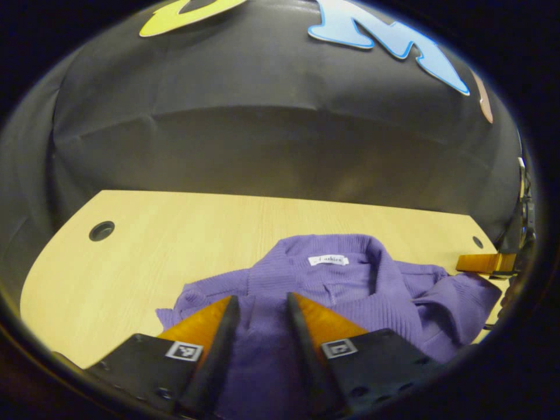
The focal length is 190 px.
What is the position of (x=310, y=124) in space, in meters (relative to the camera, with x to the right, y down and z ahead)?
(0.055, -0.163, 0.282)

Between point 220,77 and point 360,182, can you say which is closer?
point 220,77

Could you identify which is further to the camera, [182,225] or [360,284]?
[182,225]

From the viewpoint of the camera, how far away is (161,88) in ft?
0.816

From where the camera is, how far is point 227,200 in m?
0.360

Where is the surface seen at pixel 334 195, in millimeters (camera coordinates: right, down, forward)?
(111, -33, 368)

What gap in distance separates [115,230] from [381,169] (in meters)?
0.527

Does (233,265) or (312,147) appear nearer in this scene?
(233,265)

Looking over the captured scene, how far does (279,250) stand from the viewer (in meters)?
0.232

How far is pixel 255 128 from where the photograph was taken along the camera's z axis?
294 millimetres

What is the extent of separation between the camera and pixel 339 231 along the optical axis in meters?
0.316

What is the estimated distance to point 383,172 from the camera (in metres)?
0.327

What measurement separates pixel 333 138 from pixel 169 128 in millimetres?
320

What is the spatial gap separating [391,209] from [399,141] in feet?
0.600

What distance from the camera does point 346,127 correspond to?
0.916 ft

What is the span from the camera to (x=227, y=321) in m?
0.095

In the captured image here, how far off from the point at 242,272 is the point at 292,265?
0.212 ft

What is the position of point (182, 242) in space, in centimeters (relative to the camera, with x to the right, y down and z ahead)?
(-14.8, 5.7, 25.3)

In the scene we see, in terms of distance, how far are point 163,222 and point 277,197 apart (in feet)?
0.754

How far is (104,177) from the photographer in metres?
0.365

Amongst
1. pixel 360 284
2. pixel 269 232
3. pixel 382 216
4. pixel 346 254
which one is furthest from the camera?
pixel 382 216

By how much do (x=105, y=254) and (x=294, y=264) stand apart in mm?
300

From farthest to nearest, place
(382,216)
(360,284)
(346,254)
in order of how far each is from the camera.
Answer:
(382,216), (346,254), (360,284)
